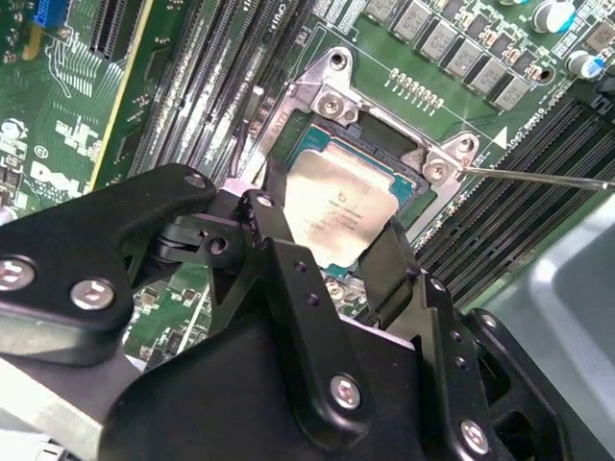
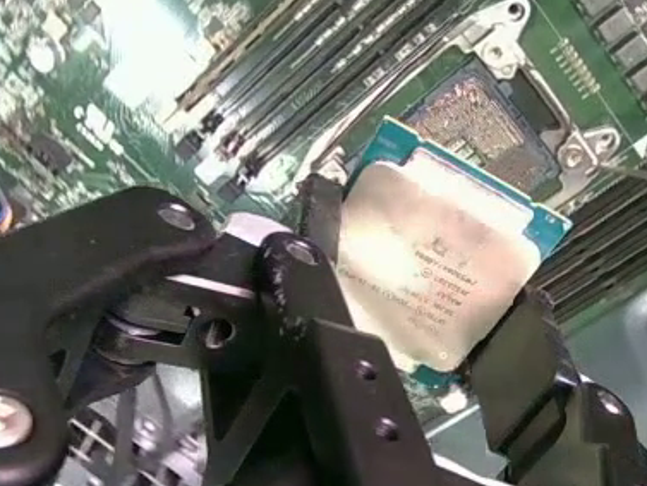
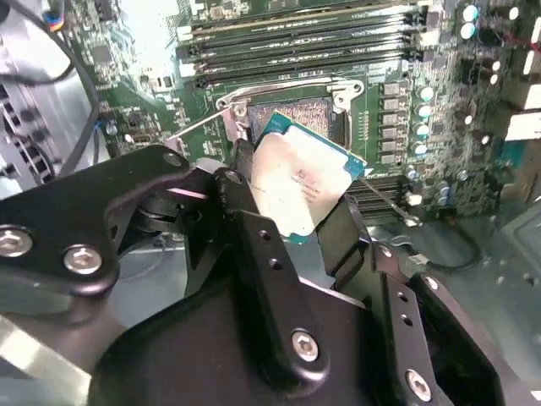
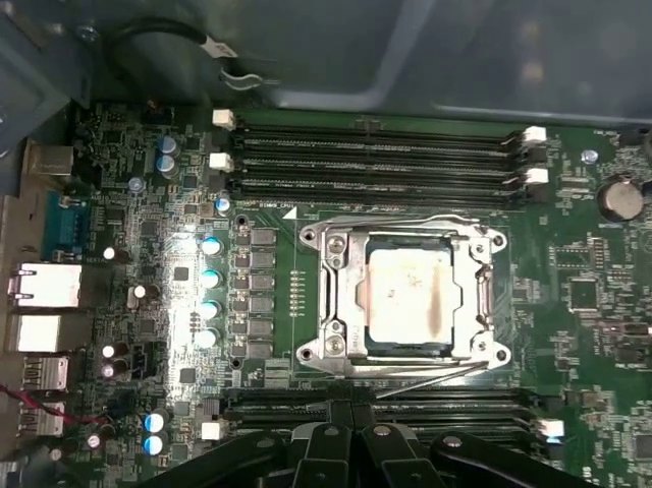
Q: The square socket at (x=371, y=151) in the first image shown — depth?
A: The square socket at (x=371, y=151) in the first image shown appears at a camera distance of 0.140 m.
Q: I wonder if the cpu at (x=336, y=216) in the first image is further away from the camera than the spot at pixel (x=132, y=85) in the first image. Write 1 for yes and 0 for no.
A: 1
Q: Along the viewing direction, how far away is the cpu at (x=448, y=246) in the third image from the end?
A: The cpu at (x=448, y=246) in the third image from the end lies at roughly 0.140 m from the camera.
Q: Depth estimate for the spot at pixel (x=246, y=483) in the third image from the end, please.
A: The spot at pixel (x=246, y=483) in the third image from the end has a depth from the camera of 0.071 m.
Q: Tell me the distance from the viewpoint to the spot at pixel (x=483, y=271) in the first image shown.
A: Judging by eye, the spot at pixel (x=483, y=271) in the first image shown is 0.170 m from the camera.
